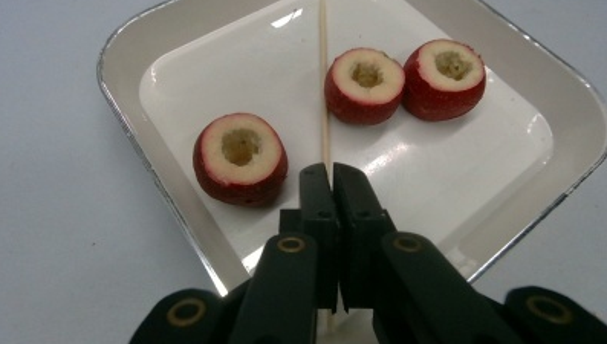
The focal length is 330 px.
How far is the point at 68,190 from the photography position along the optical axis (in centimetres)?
11.8

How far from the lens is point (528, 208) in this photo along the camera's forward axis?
0.373 ft

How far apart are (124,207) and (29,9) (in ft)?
0.392

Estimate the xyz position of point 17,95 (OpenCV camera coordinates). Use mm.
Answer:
(-120, -32, 135)

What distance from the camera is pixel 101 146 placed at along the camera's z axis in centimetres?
12.7

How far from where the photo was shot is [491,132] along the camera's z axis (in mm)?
136

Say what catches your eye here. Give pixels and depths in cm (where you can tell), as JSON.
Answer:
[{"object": "thin wooden skewer", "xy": [323, 81]}, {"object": "white square tray", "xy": [124, 87], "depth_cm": 12.8}]

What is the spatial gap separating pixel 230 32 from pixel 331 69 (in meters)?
0.059

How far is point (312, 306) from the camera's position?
0.054 meters

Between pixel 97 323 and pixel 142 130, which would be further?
pixel 142 130

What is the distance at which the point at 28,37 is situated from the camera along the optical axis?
148 millimetres

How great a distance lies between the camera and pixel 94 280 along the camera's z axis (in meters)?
0.106

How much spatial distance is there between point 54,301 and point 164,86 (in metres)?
0.087

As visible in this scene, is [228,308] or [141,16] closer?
[228,308]

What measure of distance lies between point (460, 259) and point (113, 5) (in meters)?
0.189

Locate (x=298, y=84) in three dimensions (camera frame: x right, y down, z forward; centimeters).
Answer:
(-0.2, -3.7, 14.1)

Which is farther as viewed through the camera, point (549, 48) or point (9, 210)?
point (549, 48)

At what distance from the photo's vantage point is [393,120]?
0.446 ft
